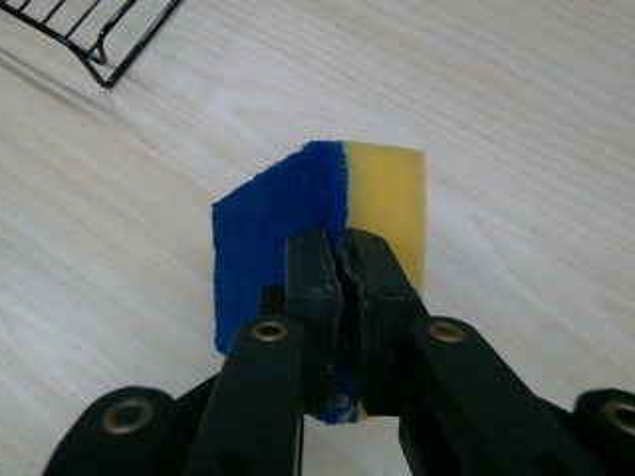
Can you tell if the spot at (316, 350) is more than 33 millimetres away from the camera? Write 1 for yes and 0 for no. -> 1
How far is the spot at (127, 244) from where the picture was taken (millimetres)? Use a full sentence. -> The distance between the lens and the spot at (127, 244) is 246 millimetres.
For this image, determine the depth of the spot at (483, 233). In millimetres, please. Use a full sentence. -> Looking through the camera, the spot at (483, 233) is about 254 millimetres away.
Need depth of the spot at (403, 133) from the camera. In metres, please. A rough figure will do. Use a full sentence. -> The estimated depth of the spot at (403, 133) from the camera is 0.27 metres.
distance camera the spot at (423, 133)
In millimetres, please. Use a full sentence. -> The spot at (423, 133) appears at a camera distance of 268 millimetres.
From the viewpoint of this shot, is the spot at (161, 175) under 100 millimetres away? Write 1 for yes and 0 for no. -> 0
